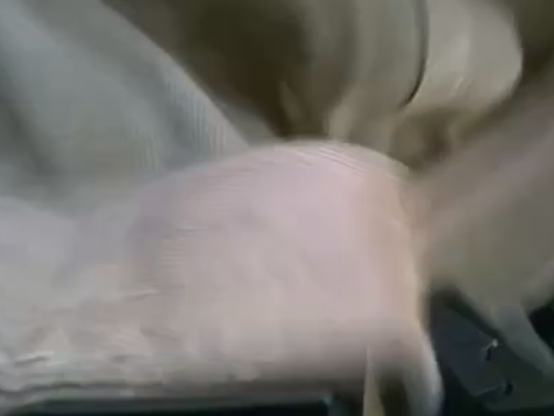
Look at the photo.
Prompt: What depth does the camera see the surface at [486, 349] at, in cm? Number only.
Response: 6.8

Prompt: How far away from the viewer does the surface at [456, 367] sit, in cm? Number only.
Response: 6.4

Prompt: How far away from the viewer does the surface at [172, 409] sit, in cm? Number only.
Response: 3.7

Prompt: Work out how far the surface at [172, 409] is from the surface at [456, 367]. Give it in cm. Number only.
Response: 4.5

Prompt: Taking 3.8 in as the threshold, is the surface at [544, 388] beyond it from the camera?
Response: Nope

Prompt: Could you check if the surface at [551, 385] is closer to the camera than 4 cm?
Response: Nope

